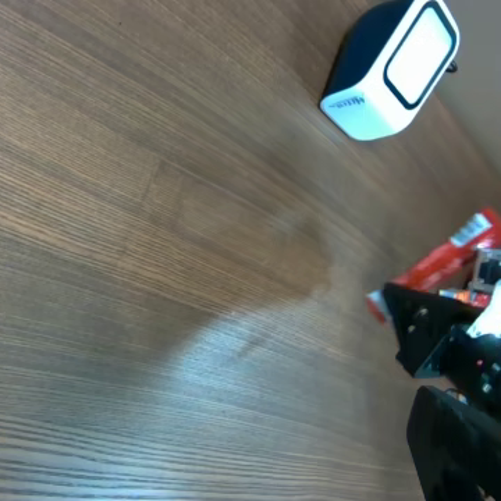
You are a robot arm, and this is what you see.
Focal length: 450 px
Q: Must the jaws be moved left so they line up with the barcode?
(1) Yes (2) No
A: 2
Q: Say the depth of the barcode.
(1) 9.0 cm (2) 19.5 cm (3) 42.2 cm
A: 3
